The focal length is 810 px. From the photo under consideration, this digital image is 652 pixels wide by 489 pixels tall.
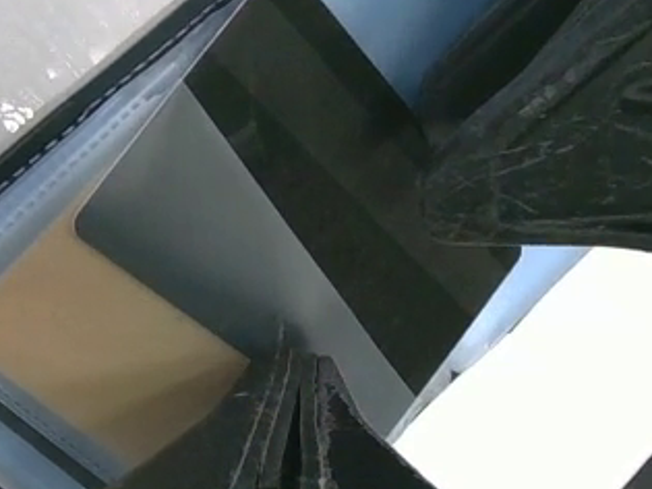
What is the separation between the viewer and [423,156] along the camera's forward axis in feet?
0.523

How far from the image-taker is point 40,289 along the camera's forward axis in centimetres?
12.5

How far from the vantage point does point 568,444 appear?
22.7cm

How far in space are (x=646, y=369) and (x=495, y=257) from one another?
3.46 inches

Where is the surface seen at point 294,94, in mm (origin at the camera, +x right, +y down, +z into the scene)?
(-5, -26, 140)

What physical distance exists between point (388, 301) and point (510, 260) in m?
0.034

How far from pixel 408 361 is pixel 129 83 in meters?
0.085

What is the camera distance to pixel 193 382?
0.145 m

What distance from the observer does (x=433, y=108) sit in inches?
6.06

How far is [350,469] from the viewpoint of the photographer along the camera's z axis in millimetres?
87

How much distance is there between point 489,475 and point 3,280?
5.49 inches

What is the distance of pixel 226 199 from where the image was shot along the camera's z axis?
13.9cm

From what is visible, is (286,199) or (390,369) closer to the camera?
(286,199)

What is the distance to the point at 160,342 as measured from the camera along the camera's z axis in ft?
0.456

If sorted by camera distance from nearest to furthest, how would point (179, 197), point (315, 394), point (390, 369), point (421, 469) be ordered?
point (315, 394) < point (179, 197) < point (390, 369) < point (421, 469)

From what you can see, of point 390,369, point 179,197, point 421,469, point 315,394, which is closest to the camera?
point 315,394

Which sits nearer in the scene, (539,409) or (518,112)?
(518,112)

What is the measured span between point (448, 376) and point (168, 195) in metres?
0.088

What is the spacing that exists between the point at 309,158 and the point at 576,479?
0.144 m

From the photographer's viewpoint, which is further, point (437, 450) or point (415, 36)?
point (437, 450)

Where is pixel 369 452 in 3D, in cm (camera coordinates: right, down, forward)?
(0.5, 2.4, 9.2)

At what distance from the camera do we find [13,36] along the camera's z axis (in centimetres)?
11.7

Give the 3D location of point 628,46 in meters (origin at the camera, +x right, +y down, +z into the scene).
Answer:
(0.040, -0.026, 0.107)
